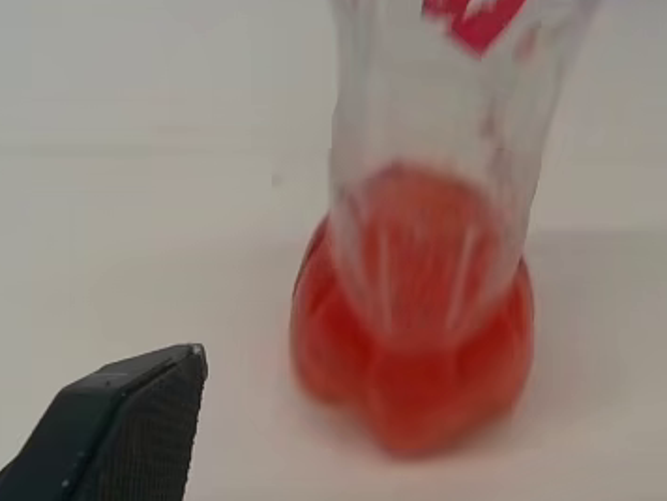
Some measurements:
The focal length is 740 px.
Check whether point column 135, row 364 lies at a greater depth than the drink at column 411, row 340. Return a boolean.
false
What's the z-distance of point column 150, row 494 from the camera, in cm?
8.1 cm
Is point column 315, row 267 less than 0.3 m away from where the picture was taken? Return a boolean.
true
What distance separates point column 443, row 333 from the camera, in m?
0.160 m
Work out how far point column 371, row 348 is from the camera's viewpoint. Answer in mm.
165 mm
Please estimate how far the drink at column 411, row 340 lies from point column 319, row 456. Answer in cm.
4.0 cm
